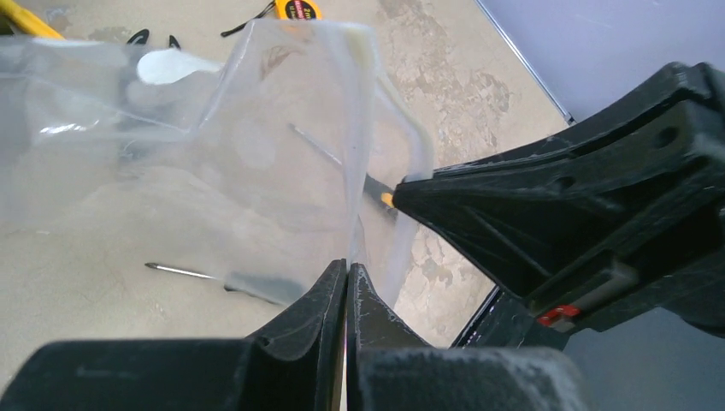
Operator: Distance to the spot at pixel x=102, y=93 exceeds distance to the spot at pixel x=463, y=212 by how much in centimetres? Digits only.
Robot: 19.7
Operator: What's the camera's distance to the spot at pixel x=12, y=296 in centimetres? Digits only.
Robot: 30.8
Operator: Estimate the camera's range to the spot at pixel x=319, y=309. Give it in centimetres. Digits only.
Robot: 9.2
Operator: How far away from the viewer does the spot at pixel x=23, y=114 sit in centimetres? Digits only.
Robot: 34.2
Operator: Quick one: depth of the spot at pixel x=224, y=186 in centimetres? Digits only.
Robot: 39.0
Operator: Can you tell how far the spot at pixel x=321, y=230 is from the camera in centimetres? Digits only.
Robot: 40.3
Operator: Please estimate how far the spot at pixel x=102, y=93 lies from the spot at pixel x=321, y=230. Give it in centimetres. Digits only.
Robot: 26.1
